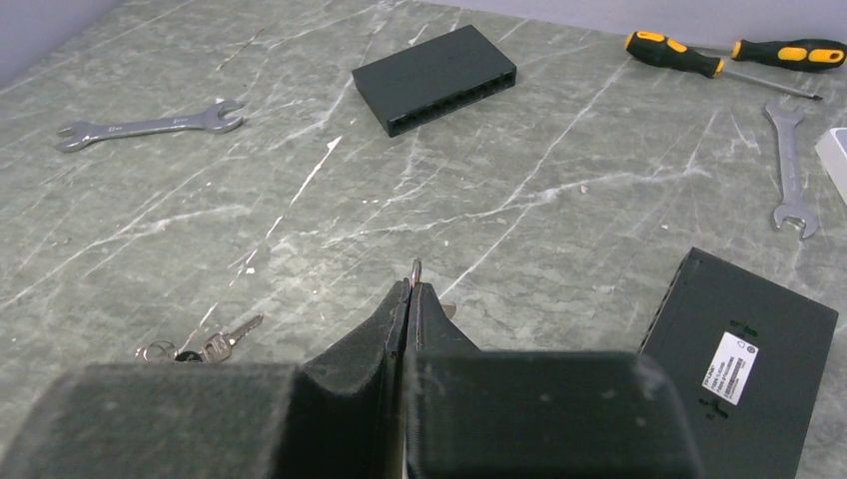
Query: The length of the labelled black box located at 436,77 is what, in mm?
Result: 162 mm.
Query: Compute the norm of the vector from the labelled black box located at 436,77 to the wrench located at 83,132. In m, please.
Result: Around 0.425 m.
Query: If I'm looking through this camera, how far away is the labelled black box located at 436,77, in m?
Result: About 0.476 m from the camera.
